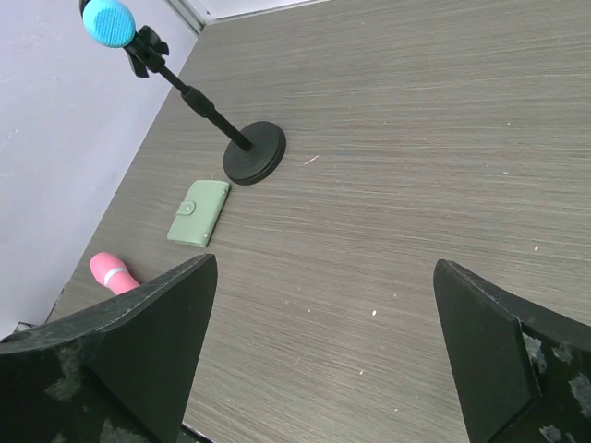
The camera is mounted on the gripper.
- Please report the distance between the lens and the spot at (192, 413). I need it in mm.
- Estimated at 491 millimeters.
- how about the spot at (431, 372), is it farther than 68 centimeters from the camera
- no
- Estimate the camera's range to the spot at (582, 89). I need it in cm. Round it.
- Roughly 40 centimeters from the viewpoint.
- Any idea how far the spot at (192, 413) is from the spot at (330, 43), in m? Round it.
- About 0.57 meters.
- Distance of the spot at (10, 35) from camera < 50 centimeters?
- no
